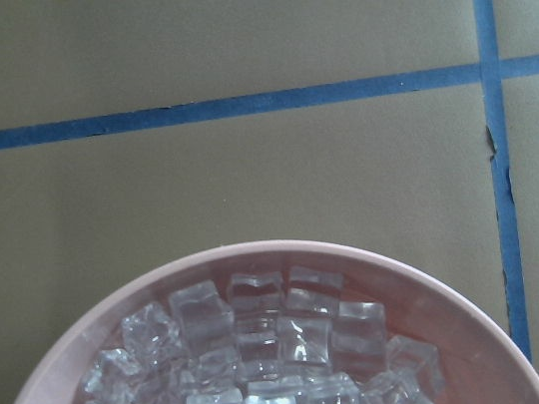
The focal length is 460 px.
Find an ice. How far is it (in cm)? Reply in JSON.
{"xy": [409, 354], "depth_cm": 20.1}
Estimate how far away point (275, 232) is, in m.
0.25
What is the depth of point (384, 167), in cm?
24.7
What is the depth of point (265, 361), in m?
0.20
